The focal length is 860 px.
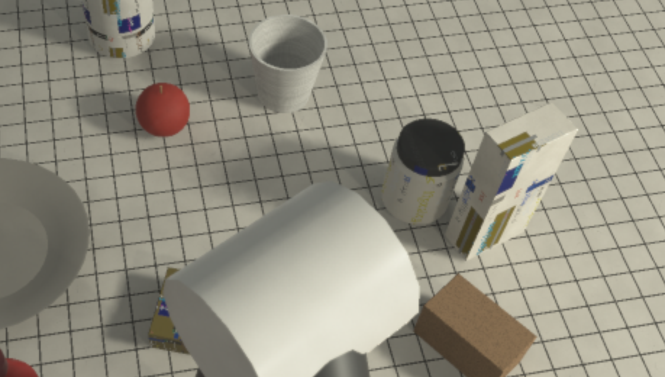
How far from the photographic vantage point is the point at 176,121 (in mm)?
969

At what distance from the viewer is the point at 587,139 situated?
106.7 cm

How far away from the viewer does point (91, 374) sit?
81.8 centimetres

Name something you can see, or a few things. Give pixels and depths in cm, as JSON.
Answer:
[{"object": "jar", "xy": [423, 171], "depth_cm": 89.1}, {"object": "box", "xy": [473, 334], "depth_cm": 82.9}, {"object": "cup", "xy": [289, 52], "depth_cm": 105.4}]

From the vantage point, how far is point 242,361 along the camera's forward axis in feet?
1.199

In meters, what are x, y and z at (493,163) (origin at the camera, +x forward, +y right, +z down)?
(0.831, 0.150, -0.023)

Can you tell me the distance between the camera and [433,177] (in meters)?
0.900

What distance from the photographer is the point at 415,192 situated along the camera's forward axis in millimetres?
915

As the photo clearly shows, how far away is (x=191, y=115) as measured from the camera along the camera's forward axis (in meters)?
1.027

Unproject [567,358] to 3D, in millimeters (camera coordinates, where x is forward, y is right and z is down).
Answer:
(887, 237, 173)

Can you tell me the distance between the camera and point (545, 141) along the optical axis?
32.40 inches
